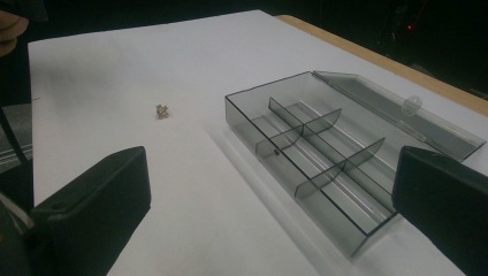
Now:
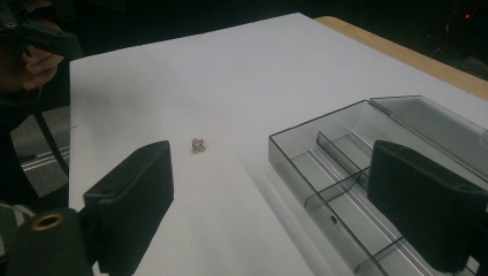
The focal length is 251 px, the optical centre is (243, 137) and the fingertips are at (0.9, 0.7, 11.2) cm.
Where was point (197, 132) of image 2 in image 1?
[161, 102]
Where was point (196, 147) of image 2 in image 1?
[160, 113]
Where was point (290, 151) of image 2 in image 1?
[245, 111]
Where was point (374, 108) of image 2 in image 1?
[316, 78]
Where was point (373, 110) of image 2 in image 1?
[316, 80]
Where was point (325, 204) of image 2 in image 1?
[271, 142]
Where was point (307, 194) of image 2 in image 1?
[258, 140]
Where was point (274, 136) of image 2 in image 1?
[230, 96]
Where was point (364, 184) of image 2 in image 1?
[309, 138]
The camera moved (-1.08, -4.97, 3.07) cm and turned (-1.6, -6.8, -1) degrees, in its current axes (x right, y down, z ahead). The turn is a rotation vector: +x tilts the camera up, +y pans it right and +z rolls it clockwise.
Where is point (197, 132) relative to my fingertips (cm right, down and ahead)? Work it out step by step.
In image 1: (161, 102)
Lens distortion: small
Corrected for the turn = (161, 102) rotated by (1.6, 6.8, 1) degrees = (193, 95)
Shift in y = 95 - 132 = -37 px
Pixels from centre = 95 - 137 = -42 px
Depth = (focal length × move down - pixels from centre × move ahead) / shift = (251 × (-4.97) - (-42) × 3.07) / (-37) = (-1247.47 - (-128.94)) / (-37) = -1118.53 / (-37) = 30.2 cm
Right of the camera = (x - centre x) × depth / focal length = (197 - 243) × 30.2 / 251 = -5.5 cm
Down from the camera = (y - centre y) × depth / focal length = (132 - 137) × 30.2 / 251 = -0.6 cm
Offset = (right, down, depth) - fingertips = (-5.5, -0.6, 30.2) - (0.9, 0.7, 11.2) = (-6.4, -1.3, 19.0) cm
If I closed now, would that point be between the fingertips? no
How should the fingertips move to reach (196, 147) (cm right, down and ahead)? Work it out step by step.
In image 1: (160, 113)
Lens distortion: small
Corrected for the turn = (160, 113) rotated by (1.6, 6.8, 1) degrees = (192, 106)
Shift in y = 106 - 147 = -41 px
Pixels from centre = 106 - 137 = -31 px
Depth = (focal length × move down - pixels from centre × move ahead) / shift = (251 × (-4.97) - (-31) × 3.07) / (-41) = (-1247.47 - (-95.17)) / (-41) = -1152.3 / (-41) = 28.1 cm
Right of the camera = (x - centre x) × depth / focal length = (196 - 243) × 28.1 / 251 = -5.3 cm
Down from the camera = (y - centre y) × depth / focal length = (147 - 137) × 28.1 / 251 = 1.1 cm
Offset = (right, down, depth) - fingertips = (-5.3, 1.1, 28.1) - (0.9, 0.7, 11.2) = (-6.2, 0.4, 16.9) cm
If I closed now, would that point be between the fingertips? no
